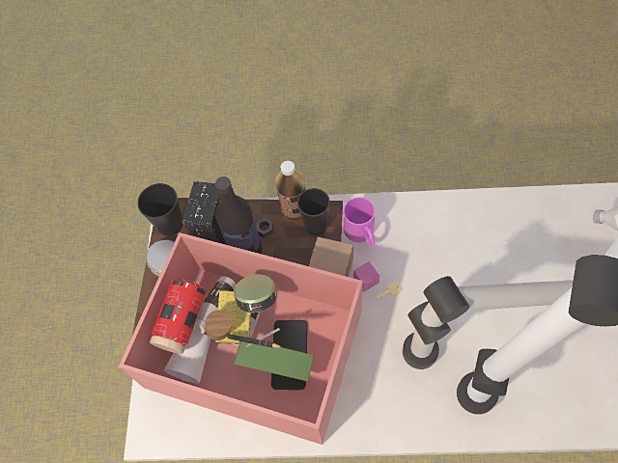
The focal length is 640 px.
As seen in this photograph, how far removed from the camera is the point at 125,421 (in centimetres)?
220.8

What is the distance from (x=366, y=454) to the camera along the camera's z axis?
1.295m

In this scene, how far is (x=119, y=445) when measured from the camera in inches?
85.52

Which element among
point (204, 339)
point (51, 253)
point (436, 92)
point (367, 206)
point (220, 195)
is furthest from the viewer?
point (436, 92)

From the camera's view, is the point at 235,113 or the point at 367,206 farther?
the point at 235,113

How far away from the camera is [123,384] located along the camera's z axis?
226.8 cm

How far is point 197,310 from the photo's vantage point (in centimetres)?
130.0

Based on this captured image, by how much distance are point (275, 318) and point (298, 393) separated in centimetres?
17.4

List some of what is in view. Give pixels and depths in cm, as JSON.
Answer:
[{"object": "can", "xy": [255, 293], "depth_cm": 128.6}, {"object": "nut", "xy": [265, 223], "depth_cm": 153.3}, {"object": "bottle", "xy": [290, 190], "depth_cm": 142.3}, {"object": "cup", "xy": [314, 206], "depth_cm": 150.4}]

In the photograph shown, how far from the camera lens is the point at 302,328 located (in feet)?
4.609

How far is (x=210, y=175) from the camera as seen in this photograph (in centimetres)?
265.1

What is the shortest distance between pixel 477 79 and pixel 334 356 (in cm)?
182.2

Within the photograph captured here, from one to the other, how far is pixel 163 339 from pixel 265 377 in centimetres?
24.3

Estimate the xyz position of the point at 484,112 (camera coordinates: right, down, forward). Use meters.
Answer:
(0.740, -0.503, 2.710)

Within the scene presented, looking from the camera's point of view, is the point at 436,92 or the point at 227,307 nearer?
the point at 227,307

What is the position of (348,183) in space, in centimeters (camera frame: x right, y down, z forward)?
(15.8, -19.3, 259.1)

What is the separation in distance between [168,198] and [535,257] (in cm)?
86.0

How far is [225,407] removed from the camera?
1.261 m
